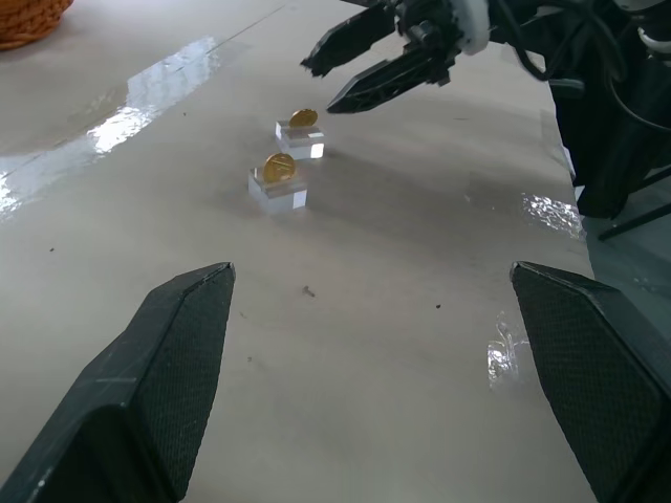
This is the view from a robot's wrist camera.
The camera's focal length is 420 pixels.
The distance from the camera to the coins at pixel column 280, row 165 comes out to 26.2 cm.
Comparing point column 478, row 150 with point column 289, row 161, the nearer to the camera is point column 289, row 161.
The actual distance between point column 350, row 302 and the coins at pixel column 280, row 165 is close to 10.1 cm.
